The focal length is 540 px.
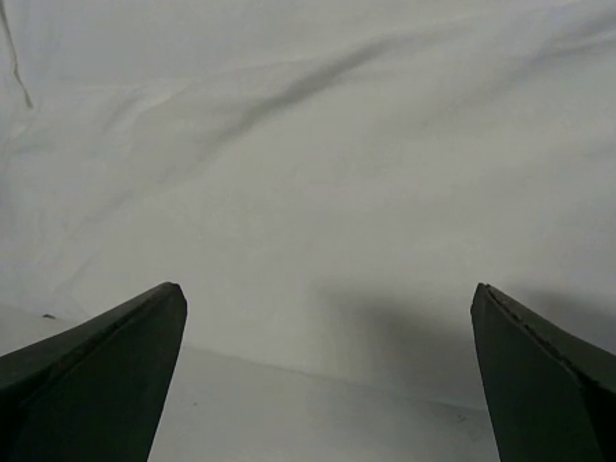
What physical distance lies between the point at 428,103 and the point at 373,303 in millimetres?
79

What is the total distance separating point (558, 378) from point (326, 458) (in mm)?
175

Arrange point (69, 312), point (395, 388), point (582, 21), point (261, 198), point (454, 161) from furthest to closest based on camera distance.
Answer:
point (69, 312)
point (261, 198)
point (395, 388)
point (454, 161)
point (582, 21)

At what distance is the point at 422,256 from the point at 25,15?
27.0cm

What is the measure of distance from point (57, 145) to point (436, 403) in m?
0.253

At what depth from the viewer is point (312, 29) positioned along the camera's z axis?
0.677ft

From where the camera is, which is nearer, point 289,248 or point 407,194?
point 407,194

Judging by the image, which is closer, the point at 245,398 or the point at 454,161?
the point at 454,161

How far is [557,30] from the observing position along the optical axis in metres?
0.156

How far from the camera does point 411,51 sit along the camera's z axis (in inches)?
7.25

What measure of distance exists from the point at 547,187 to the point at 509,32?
0.165ft

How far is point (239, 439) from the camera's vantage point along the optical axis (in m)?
0.272

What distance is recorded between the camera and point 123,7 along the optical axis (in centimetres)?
26.6

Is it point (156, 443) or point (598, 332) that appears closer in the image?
point (598, 332)

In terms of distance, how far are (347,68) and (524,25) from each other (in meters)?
0.065

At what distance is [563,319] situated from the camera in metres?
0.168

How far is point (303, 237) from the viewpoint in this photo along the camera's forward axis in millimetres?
226

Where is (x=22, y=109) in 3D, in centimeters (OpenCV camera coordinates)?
(-17.0, -7.3, 33.4)

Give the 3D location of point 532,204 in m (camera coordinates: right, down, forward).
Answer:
(0.072, -0.009, 0.168)

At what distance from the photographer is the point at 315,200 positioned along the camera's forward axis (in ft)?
0.717

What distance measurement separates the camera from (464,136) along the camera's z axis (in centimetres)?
17.8

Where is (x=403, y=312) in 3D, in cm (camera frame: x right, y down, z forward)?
(3.7, 3.1, 20.4)

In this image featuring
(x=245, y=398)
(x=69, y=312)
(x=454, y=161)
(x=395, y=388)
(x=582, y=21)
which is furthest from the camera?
(x=69, y=312)
